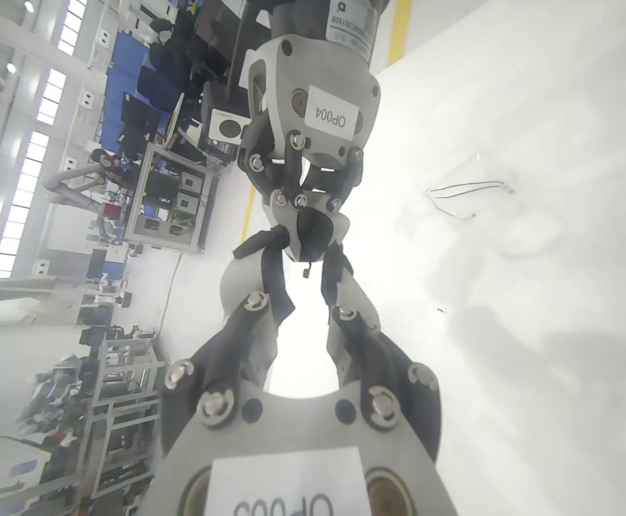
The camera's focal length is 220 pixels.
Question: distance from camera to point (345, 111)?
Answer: 0.122 meters

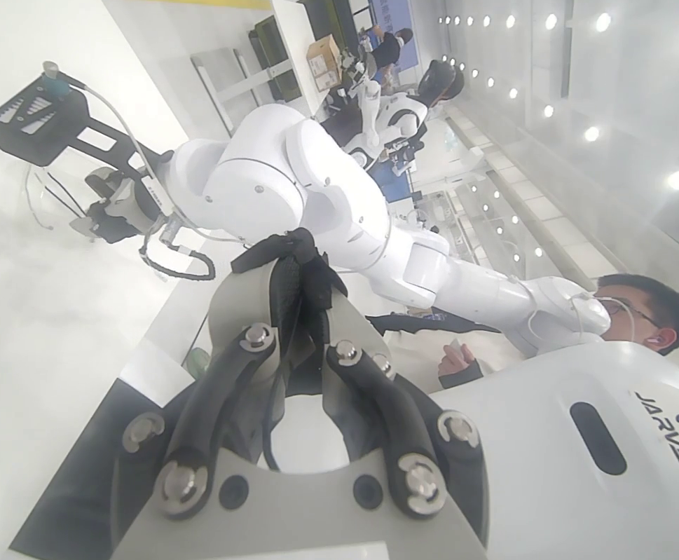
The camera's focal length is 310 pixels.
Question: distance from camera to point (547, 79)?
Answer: 5.241 meters

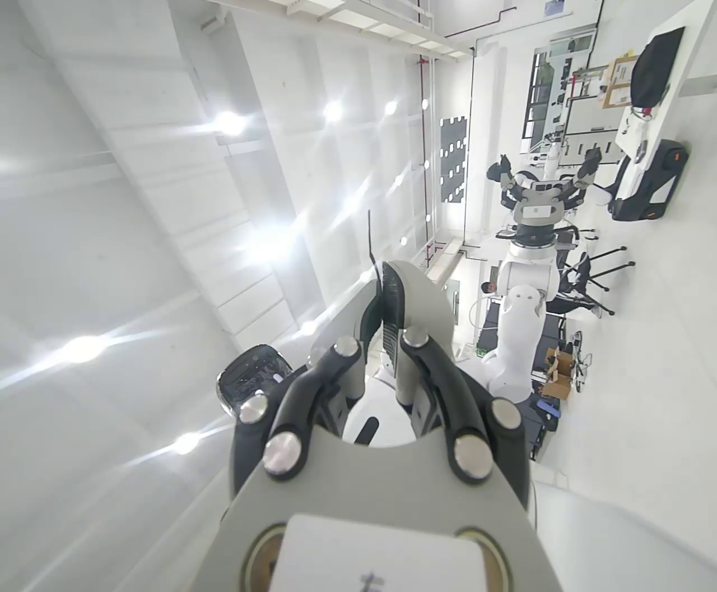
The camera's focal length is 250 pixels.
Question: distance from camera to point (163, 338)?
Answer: 3.088 meters

